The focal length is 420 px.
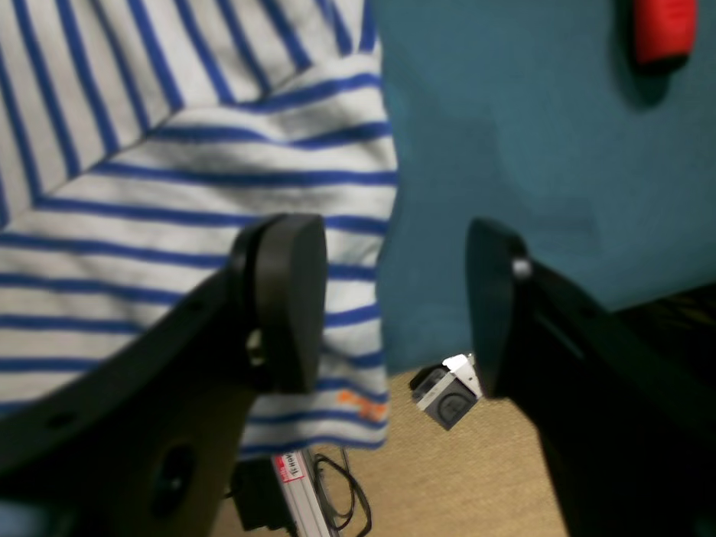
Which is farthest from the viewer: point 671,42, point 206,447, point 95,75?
point 95,75

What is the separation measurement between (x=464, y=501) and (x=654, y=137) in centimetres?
93.1

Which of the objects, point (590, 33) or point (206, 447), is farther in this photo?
point (590, 33)

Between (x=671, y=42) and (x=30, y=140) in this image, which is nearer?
(x=671, y=42)

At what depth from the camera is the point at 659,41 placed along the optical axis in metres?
0.14

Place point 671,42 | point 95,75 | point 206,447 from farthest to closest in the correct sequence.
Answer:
point 95,75, point 671,42, point 206,447

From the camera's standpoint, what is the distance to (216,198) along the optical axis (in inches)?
6.80

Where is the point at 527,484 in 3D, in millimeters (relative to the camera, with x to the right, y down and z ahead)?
(360, 459, 860)

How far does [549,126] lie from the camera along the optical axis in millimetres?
154

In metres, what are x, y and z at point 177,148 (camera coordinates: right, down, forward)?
(-0.072, -0.048, 0.176)

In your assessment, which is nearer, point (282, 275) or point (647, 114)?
point (282, 275)

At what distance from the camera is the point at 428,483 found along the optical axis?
0.90 meters

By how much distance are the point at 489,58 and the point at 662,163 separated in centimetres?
7.6

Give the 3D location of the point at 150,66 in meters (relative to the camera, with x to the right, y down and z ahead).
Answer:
(-0.084, -0.083, 0.178)

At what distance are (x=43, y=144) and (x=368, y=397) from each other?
0.17m

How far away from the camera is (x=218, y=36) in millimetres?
172

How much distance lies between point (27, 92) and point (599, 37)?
0.767ft

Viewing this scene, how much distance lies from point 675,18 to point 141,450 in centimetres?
19.2

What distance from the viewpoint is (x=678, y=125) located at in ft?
0.48

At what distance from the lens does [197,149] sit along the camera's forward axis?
0.17m

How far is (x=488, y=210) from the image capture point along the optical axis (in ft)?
0.52

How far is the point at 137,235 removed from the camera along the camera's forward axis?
0.578 feet

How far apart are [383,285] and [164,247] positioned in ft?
0.29
